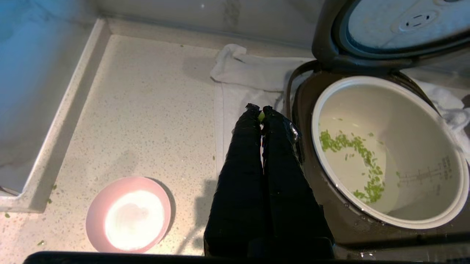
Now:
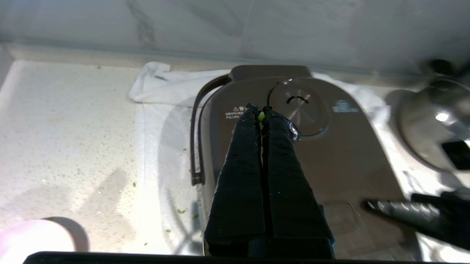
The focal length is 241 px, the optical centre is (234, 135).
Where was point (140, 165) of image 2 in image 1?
[219, 141]
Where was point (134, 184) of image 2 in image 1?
[213, 158]
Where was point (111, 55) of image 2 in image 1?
[194, 35]
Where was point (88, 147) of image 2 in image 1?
[173, 119]
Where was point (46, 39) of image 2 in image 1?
[140, 16]
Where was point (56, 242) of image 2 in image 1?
[148, 199]
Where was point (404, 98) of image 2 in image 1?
out of view
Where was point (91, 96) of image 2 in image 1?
[175, 72]
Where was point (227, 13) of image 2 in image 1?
out of view
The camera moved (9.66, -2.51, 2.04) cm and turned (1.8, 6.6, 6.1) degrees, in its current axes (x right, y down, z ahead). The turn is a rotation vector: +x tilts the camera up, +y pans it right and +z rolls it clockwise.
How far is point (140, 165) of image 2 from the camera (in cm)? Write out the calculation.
Same point in image 1: (219, 141)
Lens distortion: small
Corrected for the turn = (219, 141) rotated by (-1.8, -6.6, -6.1) degrees = (192, 152)
Disparity in x = 192 - 140 = 52 px
Pixels from centre = 192 - 234 = -42 px
Depth = (focal length * move right - pixels from centre * move ahead) / disparity = (241 * 9.66 - (-42) * 2.04) / 52 = (2328.06 - (-85.68)) / 52 = 2413.74 / 52 = 46.4 cm
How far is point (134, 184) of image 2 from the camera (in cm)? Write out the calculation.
Same point in image 1: (213, 158)
Lens distortion: small
Corrected for the turn = (213, 158) rotated by (-1.8, -6.6, -6.1) degrees = (188, 170)
Disparity in x = 188 - 134 = 54 px
Pixels from centre = 188 - 234 = -46 px
Depth = (focal length * move right - pixels from centre * move ahead) / disparity = (241 * 9.66 - (-46) * 2.04) / 54 = (2328.06 - (-93.84)) / 54 = 2421.9 / 54 = 44.9 cm
